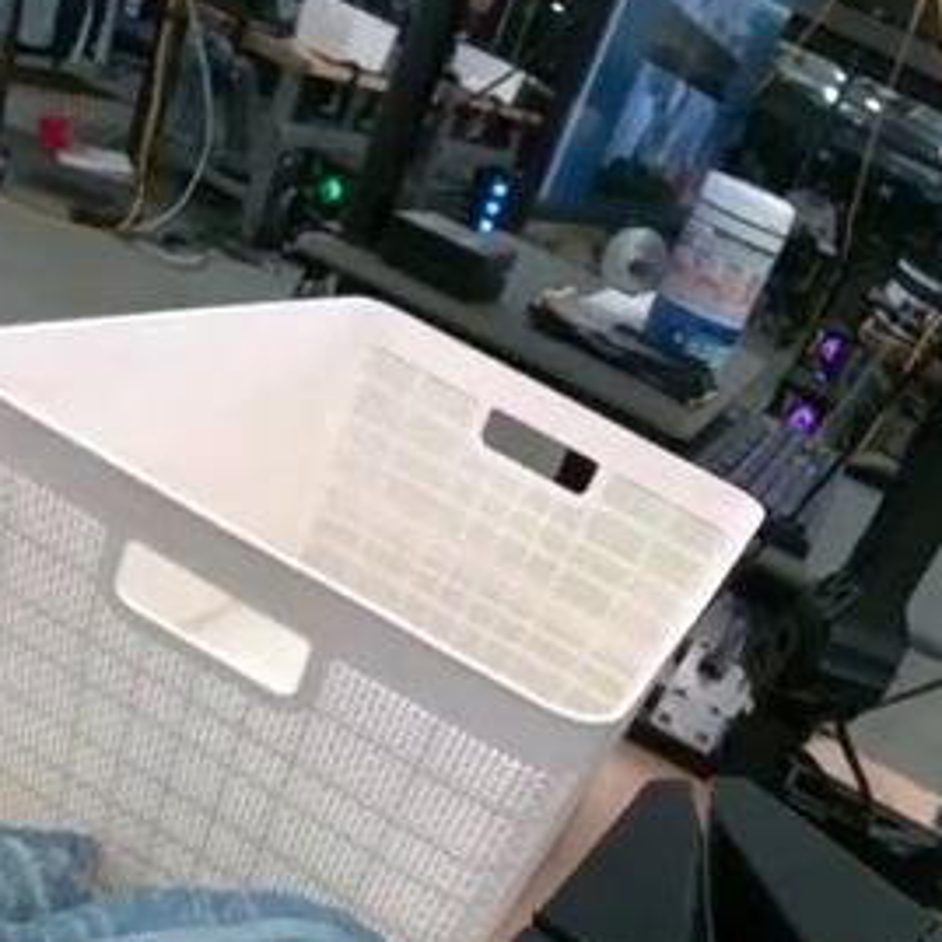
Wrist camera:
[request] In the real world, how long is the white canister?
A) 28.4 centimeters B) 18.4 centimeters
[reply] B
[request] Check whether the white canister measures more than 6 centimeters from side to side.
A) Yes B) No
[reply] A
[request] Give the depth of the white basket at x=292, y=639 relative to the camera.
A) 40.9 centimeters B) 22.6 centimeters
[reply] A
